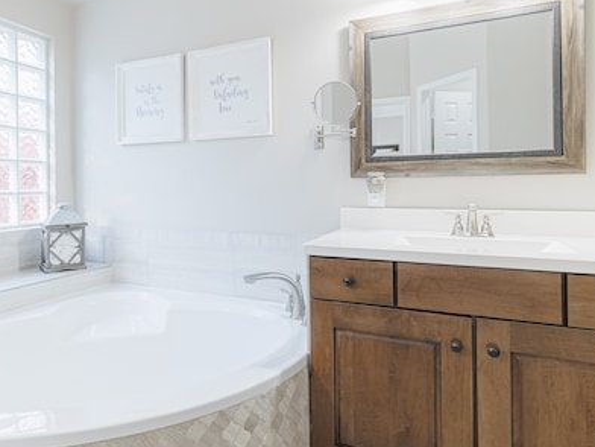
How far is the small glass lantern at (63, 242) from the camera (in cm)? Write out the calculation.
Opposite edges: (64, 203), (62, 271)
Physical span ~ 38.7 cm
Span in pixels = sqrt((64 - 62)**2 + (271 - 203)**2) = 68 px
Focal length ~ 450 px
Distance = focal length * physical span / span in pixels = 450 * 38.7 / 68 = 256.1 cm
